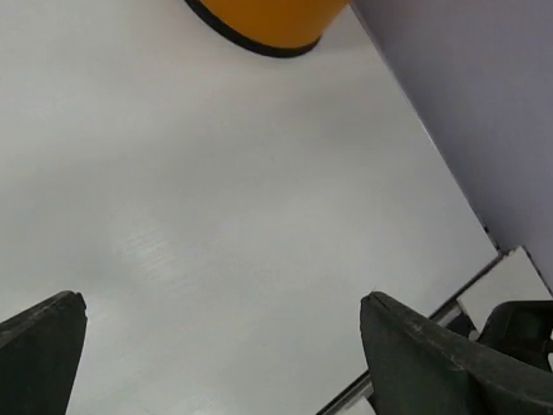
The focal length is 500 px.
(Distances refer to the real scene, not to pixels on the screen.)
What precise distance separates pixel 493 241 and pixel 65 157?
0.582 metres

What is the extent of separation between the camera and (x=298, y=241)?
0.508 metres

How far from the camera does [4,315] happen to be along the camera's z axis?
1.084 feet

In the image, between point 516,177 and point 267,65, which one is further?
point 516,177

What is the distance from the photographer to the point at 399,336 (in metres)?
0.115

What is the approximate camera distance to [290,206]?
20.50 inches

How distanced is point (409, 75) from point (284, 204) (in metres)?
0.368

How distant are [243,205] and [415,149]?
303 millimetres

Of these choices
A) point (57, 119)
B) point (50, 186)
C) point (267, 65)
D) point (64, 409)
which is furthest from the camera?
point (267, 65)

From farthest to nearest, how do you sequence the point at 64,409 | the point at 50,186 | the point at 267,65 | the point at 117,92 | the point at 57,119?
the point at 267,65 > the point at 117,92 > the point at 57,119 > the point at 50,186 > the point at 64,409

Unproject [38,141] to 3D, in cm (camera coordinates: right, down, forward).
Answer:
(-19.3, -5.3, 39.5)

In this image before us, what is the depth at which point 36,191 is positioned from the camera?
0.378m

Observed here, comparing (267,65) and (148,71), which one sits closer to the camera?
(148,71)

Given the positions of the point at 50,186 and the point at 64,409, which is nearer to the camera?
the point at 64,409

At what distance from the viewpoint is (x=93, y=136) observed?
0.425m

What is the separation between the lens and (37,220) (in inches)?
14.54

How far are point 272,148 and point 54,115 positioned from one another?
0.732 ft

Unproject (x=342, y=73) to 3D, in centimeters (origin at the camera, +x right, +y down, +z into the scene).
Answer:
(8.4, -17.2, 66.3)

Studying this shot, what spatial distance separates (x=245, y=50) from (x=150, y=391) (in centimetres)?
38.7

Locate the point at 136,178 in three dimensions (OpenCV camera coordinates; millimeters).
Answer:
(-123, -25, 432)

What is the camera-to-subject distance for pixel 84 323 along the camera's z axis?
0.473ft

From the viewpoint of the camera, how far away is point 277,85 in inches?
22.96

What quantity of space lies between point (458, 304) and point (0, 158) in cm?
51.8
